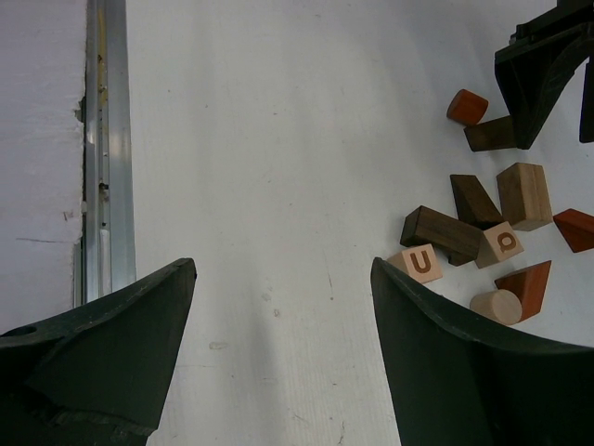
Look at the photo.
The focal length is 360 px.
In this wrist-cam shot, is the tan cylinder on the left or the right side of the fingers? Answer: Right.
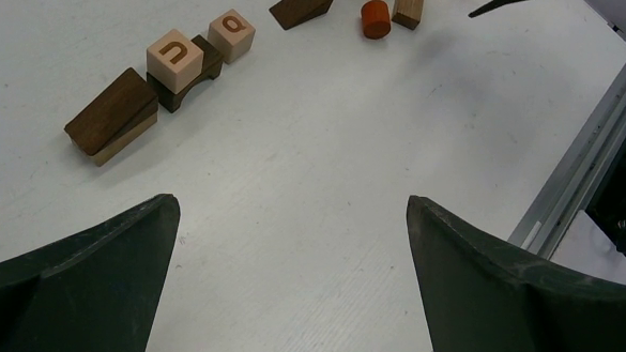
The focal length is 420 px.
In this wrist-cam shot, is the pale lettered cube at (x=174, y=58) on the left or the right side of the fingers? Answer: Left.
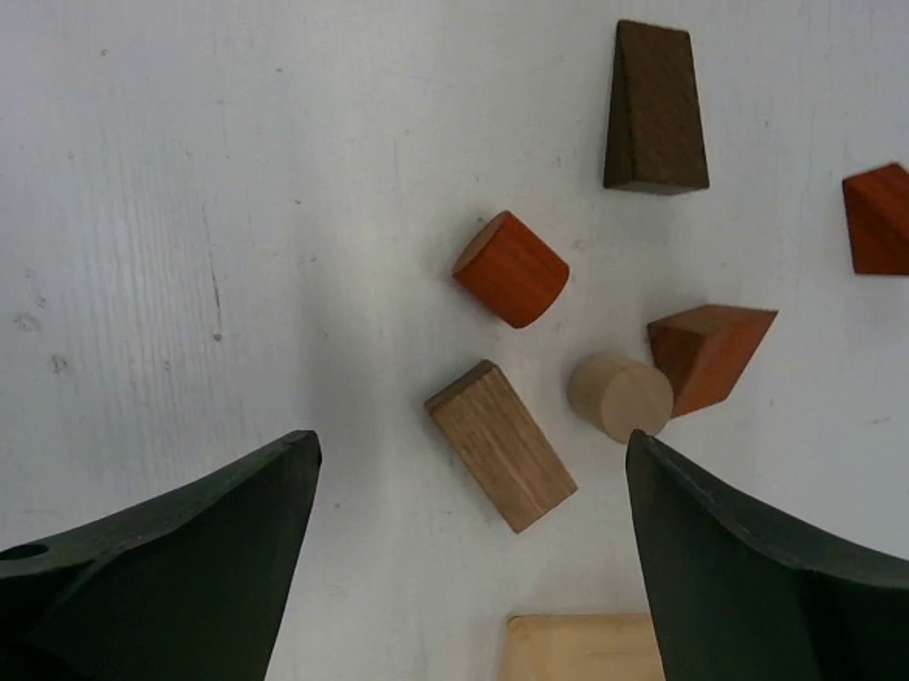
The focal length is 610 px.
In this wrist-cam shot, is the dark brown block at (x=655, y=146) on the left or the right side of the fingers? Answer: Right.
